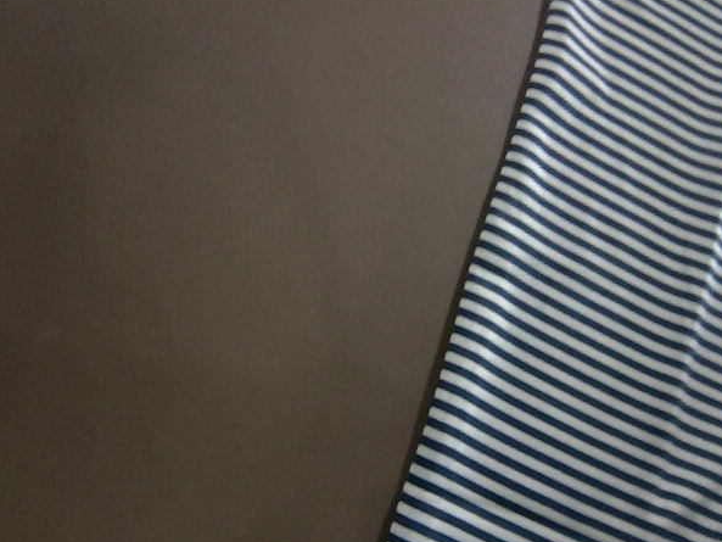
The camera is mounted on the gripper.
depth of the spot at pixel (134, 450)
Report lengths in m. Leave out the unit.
0.168
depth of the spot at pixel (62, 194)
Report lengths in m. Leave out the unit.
0.172
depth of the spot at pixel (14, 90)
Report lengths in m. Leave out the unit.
0.172
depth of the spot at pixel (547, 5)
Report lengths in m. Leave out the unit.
0.208
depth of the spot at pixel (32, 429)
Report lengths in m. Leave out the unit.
0.164
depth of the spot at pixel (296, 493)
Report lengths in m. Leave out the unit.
0.173
